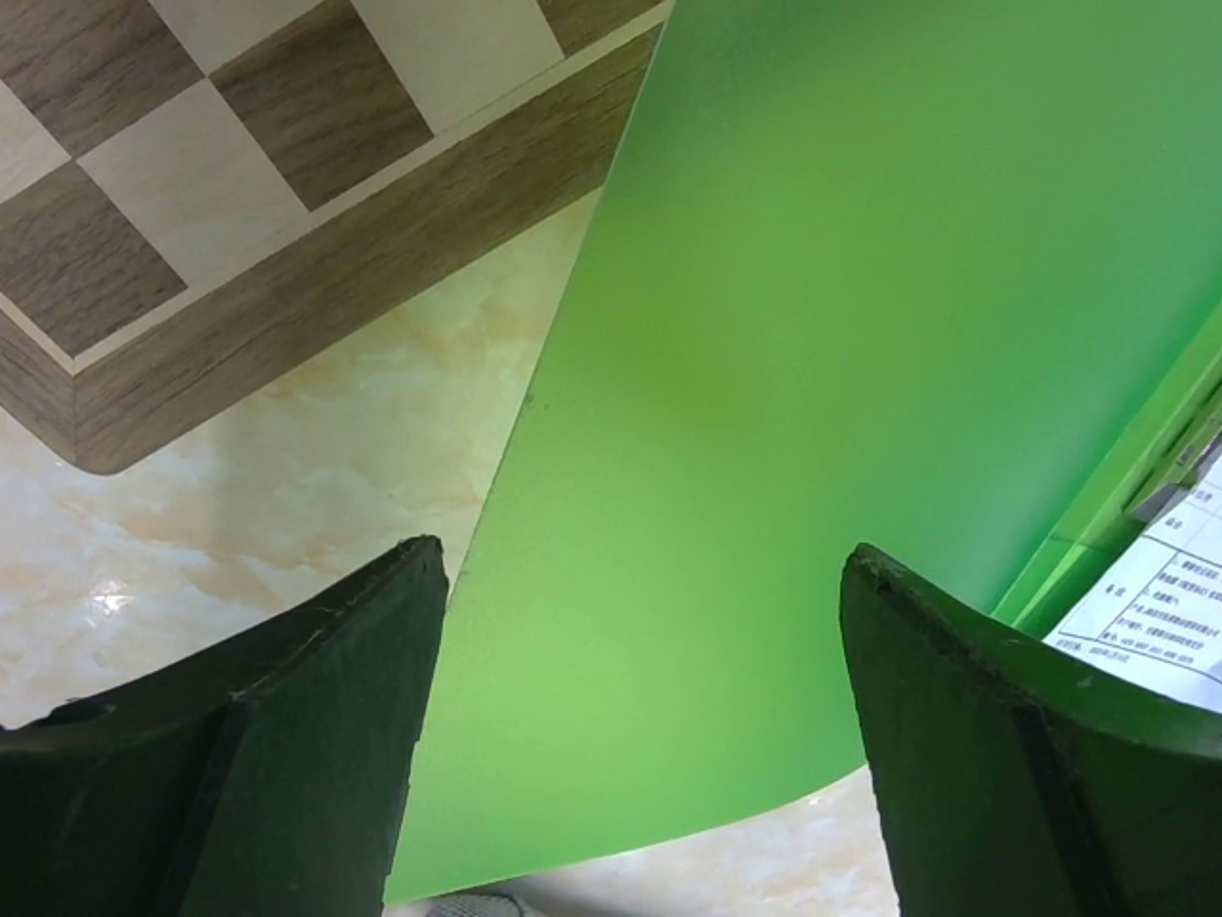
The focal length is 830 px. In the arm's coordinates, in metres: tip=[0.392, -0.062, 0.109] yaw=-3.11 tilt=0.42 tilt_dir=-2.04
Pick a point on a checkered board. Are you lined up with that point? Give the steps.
Checkered board: at (60, 191)
Spot straight below the gripper: (567, 372)
Gap right in the image: about -0.102 m
Gap up in the image: about 0.056 m
Image right, in the arm's axes = (cos(yaw), sin(yaw)) = (cos(-3.11), sin(-3.11)) = (-1.000, -0.032)
Image up, in the arm's axes = (-sin(yaw), cos(yaw)) = (0.032, -1.000)
Move = gap right * image right + gap up * image up = -0.102 * (-1.000, -0.032) + 0.056 * (0.032, -1.000) = (0.104, -0.053) m
New position = tip + move = (0.392, -0.062) + (0.104, -0.053) = (0.496, -0.115) m
Length of the move = sqrt(0.104^2 + (-0.053)^2) = 0.117 m
Lined up (within 0.02 m)? 0.117 >= 0.02, so no
